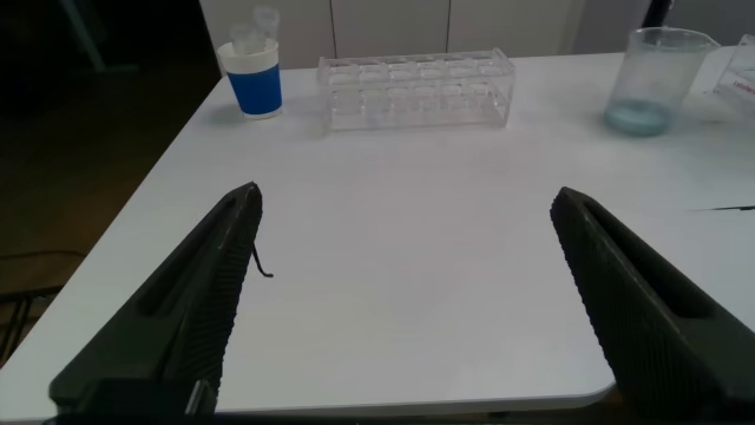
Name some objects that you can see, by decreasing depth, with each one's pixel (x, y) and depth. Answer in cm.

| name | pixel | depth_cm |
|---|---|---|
| blue and white cup | [254, 77] | 49.3 |
| clear plastic container | [466, 87] | 47.2 |
| clear beaker | [660, 66] | 40.5 |

